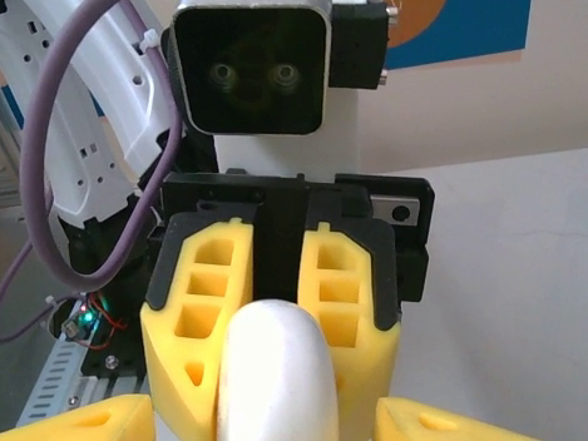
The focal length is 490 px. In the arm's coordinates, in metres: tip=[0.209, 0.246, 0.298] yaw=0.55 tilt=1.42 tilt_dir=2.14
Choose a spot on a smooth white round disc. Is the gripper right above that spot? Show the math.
Smooth white round disc: pixel (278, 417)
Going straight down, the gripper lands at: (264, 418)
Error right in the picture ≈ 0.004 m
Error up in the picture ≈ -0.006 m
Picture right, in the arm's axes = (cos(yaw), sin(yaw)) = (cos(0.55), sin(0.55)) = (0.853, 0.523)
Picture up, in the arm's axes = (-sin(yaw), cos(yaw)) = (-0.523, 0.853)
Move = error right × picture right + error up × picture up = 0.004 × (0.853, 0.523) + (-0.006) × (-0.523, 0.853) = (0.007, -0.003) m
New position = tip + move = (0.209, 0.246) + (0.007, -0.003) = (0.216, 0.243) m
Distance to move = √(0.007² + (-0.003)²) = 0.008 m
Lined up (within 0.02 m)? 0.008 < 0.02, so yes
